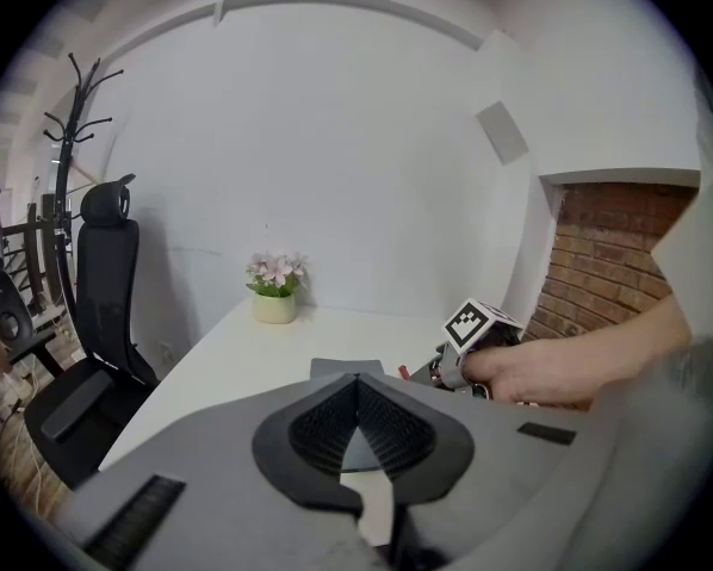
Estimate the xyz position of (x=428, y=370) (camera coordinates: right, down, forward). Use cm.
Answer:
(11.1, 13.2, 25.4)

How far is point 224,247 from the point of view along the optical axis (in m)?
0.559

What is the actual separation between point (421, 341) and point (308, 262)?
460 mm

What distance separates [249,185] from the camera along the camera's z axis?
0.512 m

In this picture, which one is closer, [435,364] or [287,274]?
[435,364]

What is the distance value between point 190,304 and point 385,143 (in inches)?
38.84

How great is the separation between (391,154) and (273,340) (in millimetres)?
691

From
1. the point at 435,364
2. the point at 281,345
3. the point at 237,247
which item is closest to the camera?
the point at 435,364

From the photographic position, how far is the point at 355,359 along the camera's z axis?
0.415 metres

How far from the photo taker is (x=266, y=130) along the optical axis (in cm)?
46.2

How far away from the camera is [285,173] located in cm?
51.8

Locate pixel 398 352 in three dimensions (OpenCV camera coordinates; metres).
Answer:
(0.116, 0.184, 0.471)

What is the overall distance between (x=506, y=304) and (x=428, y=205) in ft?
1.600

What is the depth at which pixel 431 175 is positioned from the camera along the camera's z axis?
57.1cm

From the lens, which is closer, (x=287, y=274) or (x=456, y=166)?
(x=287, y=274)

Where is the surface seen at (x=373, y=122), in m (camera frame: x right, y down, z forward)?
(0.060, -0.570, 0.495)

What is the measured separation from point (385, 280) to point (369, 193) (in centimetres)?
31.7

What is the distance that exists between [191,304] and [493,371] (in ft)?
3.119

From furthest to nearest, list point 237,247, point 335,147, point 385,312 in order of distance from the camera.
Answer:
point 385,312
point 237,247
point 335,147

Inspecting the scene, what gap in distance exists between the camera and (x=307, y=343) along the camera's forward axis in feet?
1.432

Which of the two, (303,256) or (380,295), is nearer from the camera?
(303,256)

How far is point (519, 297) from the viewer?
22.88 inches

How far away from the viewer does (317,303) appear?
0.657 meters
